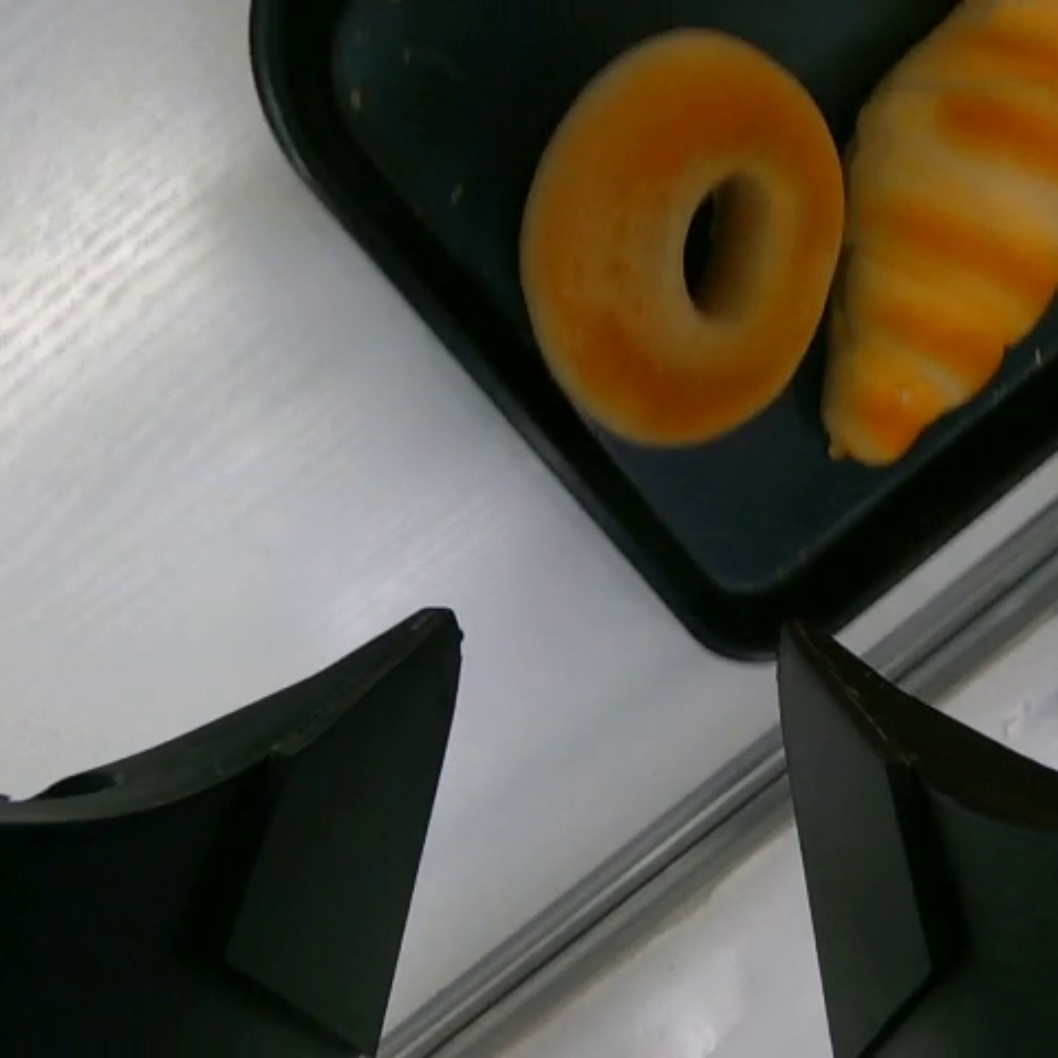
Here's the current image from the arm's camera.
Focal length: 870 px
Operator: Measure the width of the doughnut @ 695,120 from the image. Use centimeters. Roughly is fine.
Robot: Around 8 cm across.
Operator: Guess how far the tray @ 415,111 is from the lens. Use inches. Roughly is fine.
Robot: It's 8 in away.
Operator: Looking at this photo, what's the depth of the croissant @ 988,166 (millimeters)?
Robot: Its depth is about 218 mm.
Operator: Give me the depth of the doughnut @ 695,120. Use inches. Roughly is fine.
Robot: The camera is 8 in from the doughnut @ 695,120.
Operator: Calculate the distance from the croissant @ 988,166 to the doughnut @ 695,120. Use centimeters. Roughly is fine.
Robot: They're about 8 cm apart.
